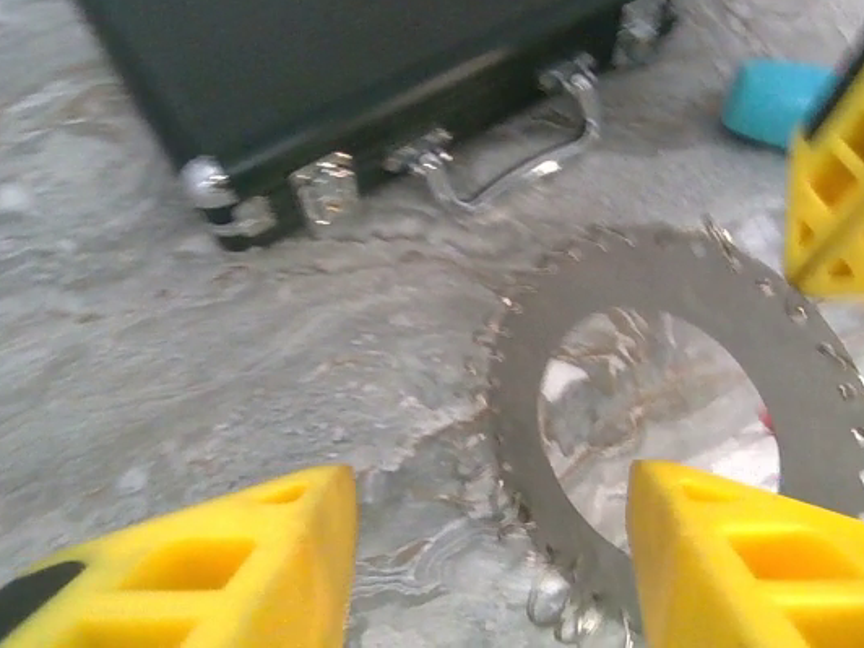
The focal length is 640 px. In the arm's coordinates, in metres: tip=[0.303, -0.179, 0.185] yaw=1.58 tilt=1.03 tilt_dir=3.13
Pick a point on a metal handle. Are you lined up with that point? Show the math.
Metal handle: pixel (424, 159)
Where the gripper would land if it went straight down: (480, 607)
Gap right in the image ≈ -0.027 m
Gap up in the image ≈ 0.187 m
Image right, in the arm's axes = (cos(yaw), sin(yaw)) = (cos(1.58), sin(1.58)) = (-0.009, 1.000)
Image up, in the arm's axes = (-sin(yaw), cos(yaw)) = (-1.000, -0.009)
Move = gap right × image right + gap up × image up = -0.027 × (-0.009, 1.000) + 0.187 × (-1.000, -0.009) = (-0.187, -0.029) m
New position = tip + move = (0.303, -0.179) + (-0.187, -0.029) = (0.116, -0.208) m
Length of the move = √((-0.187)² + (-0.029)²) = 0.189 m
Lined up (within 0.02 m)? 0.189 ≥ 0.02, so no
